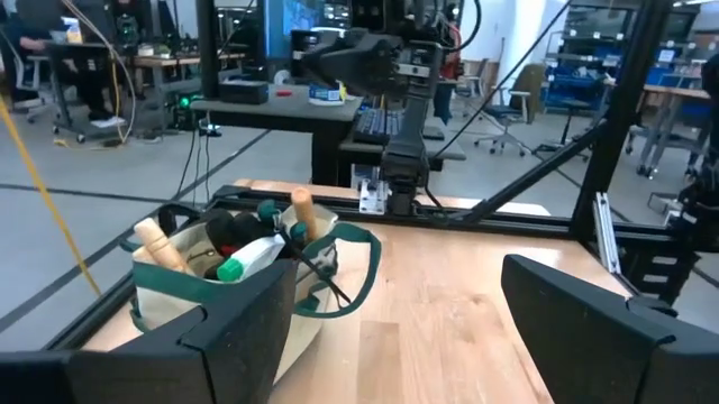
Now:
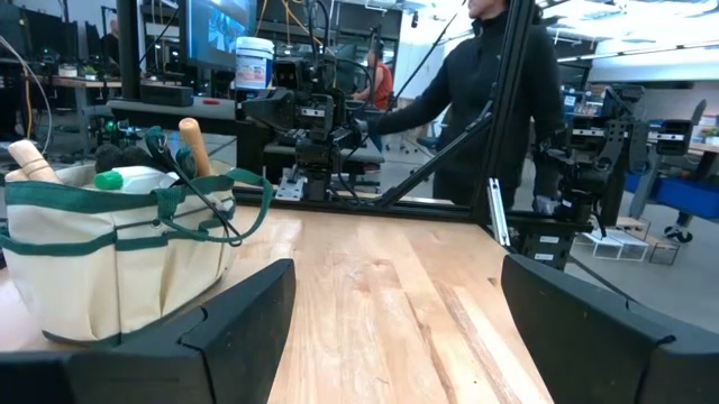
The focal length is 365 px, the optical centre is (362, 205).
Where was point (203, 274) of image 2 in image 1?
[309, 329]
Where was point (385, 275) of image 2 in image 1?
[487, 318]
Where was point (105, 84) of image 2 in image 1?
[177, 62]
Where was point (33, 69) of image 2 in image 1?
[118, 51]
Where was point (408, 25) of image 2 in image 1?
out of view
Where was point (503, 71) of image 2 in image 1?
[627, 70]
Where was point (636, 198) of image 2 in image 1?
out of view
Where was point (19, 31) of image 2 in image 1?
[104, 16]
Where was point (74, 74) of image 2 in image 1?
[151, 53]
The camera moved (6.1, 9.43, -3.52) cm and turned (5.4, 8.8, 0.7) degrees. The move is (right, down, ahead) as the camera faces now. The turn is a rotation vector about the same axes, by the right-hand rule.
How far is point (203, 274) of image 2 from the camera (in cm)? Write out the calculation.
Match in image 1: (309, 329)
Lens distortion: small
Without the rotation = (309, 329) rotated by (-5.4, -8.8, -0.7) degrees = (249, 375)
Disparity in y = 375 - 274 = 101 px
Pixels from centre = 375 - 205 = 170 px
Depth = (focal length × move down - pixels from centre × move ahead) / disparity = (365 × 9.43 - 170 × (-3.52)) / 101 = (3441.95 - (-598.4)) / 101 = 4040.35 / 101 = 40.0 cm
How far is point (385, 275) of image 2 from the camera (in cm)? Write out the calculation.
Match in image 1: (487, 318)
Lens distortion: small
Without the rotation = (487, 318) rotated by (-5.4, -8.8, -0.7) degrees = (432, 350)
Disparity in y = 350 - 275 = 75 px
Pixels from centre = 350 - 205 = 145 px
Depth = (focal length × move down - pixels from centre × move ahead) / disparity = (365 × 9.43 - 145 × (-3.52)) / 75 = (3441.95 - (-510.4)) / 75 = 3952.35 / 75 = 52.7 cm
